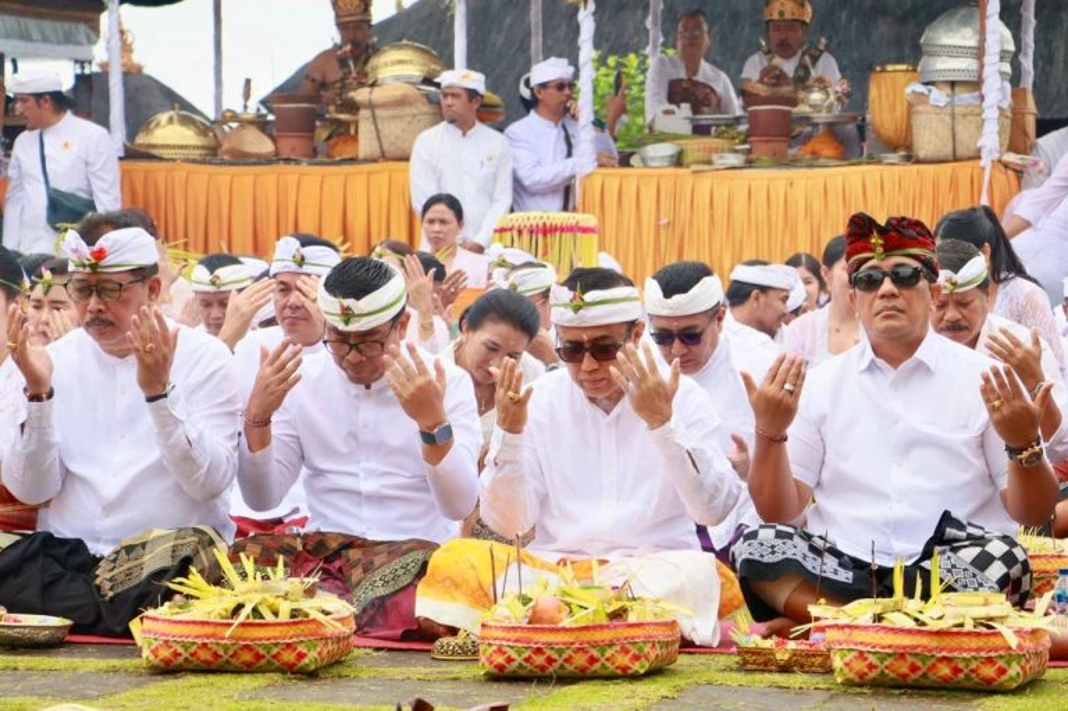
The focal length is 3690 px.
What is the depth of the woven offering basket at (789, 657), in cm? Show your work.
Edges: (736, 657), (830, 661)
Real size ≈ 25.9 cm
Size in pixels = √((830 - 736)² + (661 - 657)²) = 94 px
Depth = focal length × real size / size in pixels = 3690 × 25.9 / 94 = 1016.7 cm
